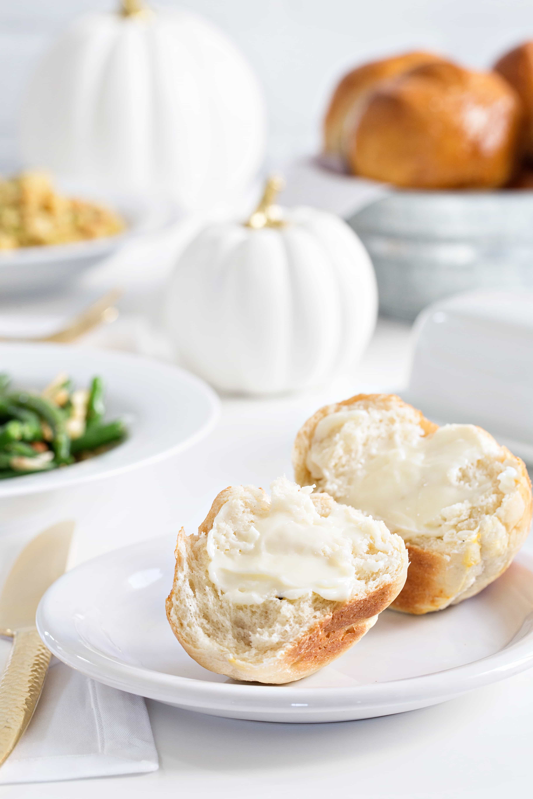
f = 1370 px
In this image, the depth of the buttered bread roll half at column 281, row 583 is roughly thirty-nine centimetres.
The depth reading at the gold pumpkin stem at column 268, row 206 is sixty-five centimetres.
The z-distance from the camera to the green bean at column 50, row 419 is fifty-five centimetres.
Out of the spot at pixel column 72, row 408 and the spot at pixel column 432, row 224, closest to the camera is the spot at pixel column 72, row 408.
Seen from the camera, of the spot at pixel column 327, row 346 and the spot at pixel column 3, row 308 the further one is the spot at pixel column 3, row 308.
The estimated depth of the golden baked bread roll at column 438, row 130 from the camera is sixty-seven centimetres.
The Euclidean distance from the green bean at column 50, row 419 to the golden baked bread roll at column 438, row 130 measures twenty-five centimetres.
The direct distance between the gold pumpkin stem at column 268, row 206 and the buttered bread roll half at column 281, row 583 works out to thirty centimetres.
